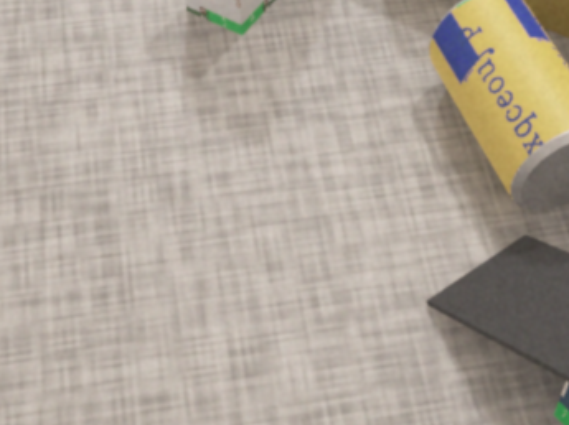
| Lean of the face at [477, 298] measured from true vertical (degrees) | 61 |
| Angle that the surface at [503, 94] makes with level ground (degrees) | 40 |
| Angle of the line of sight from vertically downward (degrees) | 37 |
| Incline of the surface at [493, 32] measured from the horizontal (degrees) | 15 |
